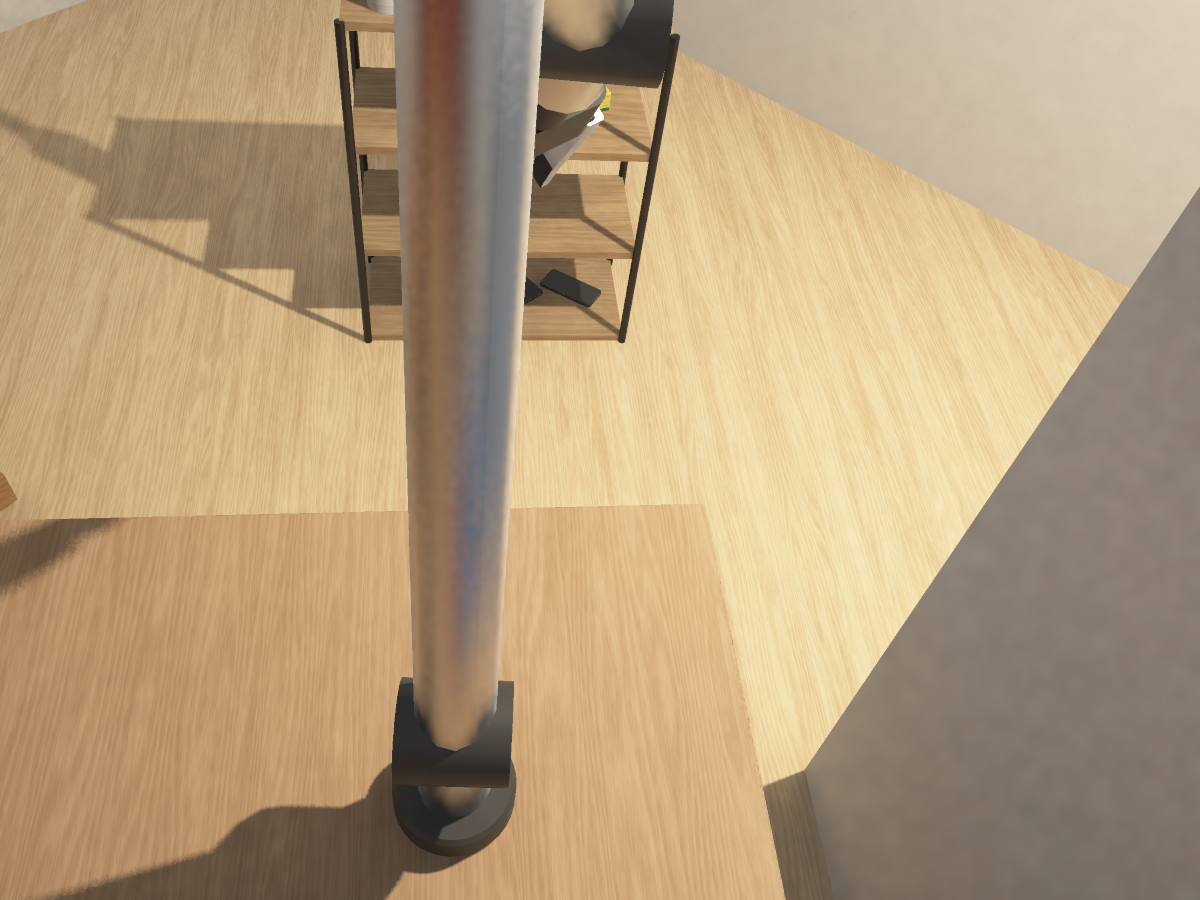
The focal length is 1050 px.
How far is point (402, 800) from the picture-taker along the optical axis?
2.953ft

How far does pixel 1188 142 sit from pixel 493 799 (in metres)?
2.501

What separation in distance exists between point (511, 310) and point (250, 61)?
9.704 ft

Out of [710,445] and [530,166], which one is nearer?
[530,166]

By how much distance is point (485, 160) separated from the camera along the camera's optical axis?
1.511ft

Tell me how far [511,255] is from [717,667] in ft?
2.130

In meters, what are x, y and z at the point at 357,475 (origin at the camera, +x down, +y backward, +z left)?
(0.054, -2.210, 0.512)

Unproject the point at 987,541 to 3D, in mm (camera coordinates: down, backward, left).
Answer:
(110, -1256, -465)

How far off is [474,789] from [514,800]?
74mm

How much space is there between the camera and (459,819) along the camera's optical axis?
0.895 metres

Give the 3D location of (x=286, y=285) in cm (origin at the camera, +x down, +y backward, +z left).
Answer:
(-39.9, -253.7, 76.0)

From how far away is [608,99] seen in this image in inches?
85.95

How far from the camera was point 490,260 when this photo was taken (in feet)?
1.633

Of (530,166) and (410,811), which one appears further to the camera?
(410,811)

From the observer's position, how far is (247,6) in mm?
3281

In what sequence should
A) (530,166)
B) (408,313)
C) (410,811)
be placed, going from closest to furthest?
(530,166)
(408,313)
(410,811)

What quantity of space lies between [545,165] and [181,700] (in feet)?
1.937

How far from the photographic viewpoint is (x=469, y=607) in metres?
0.677

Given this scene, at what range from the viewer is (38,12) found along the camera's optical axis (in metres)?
3.109

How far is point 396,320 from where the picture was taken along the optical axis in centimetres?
247.9

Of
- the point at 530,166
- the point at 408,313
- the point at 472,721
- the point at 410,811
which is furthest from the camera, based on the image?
the point at 410,811

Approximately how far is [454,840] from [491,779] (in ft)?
0.381
